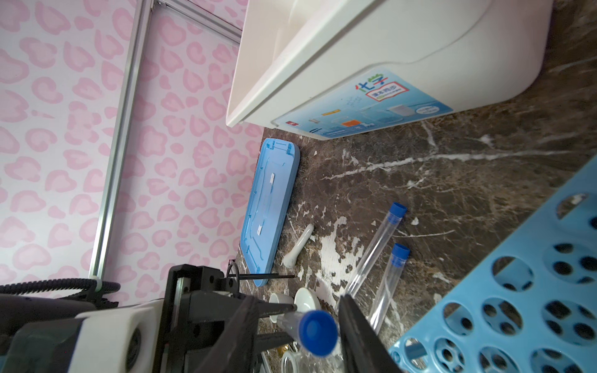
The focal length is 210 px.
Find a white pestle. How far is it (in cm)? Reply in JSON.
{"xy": [289, 260], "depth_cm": 38.6}
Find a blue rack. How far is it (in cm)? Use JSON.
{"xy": [513, 321], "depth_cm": 10.9}
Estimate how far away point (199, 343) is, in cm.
16.2
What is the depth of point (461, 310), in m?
0.13
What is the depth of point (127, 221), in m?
0.65
